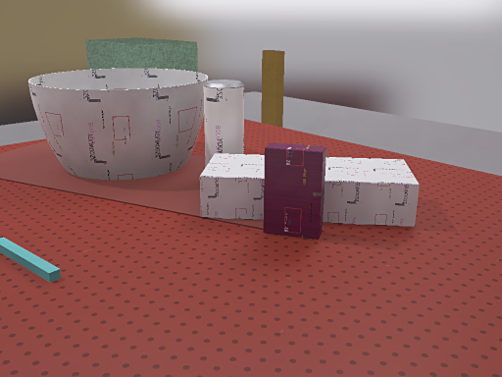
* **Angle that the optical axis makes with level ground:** 19°
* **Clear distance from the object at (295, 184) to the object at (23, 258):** 20.6 cm
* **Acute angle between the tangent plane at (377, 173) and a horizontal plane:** 0°
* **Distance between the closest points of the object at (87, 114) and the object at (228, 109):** 2.4 cm
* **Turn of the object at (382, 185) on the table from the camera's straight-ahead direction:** 84°
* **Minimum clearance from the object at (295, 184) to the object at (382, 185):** 1.4 cm
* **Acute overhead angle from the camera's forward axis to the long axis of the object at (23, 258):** 50°
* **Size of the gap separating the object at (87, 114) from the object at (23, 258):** 19.9 cm
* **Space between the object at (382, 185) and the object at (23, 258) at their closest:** 18.0 cm
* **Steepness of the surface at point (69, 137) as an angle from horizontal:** 75°
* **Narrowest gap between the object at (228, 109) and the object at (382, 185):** 2.0 cm
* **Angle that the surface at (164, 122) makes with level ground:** 79°
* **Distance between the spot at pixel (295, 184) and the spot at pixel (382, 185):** 10.3 cm
